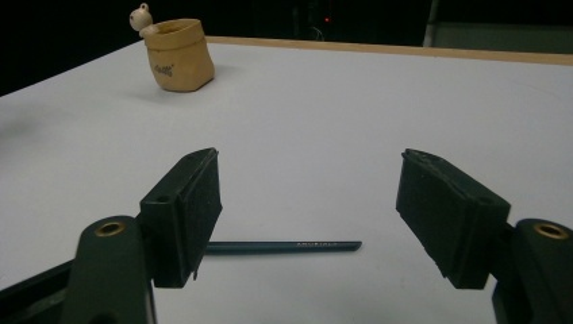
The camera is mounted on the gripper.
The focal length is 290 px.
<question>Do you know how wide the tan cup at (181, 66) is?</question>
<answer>75 millimetres</answer>
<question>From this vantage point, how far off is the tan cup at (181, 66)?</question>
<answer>369 millimetres</answer>
